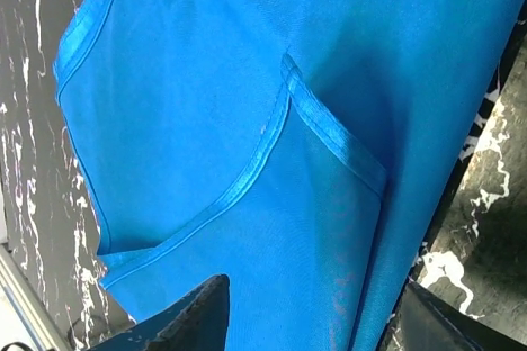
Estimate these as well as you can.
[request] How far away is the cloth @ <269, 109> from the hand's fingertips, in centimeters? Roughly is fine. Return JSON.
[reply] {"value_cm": 9}
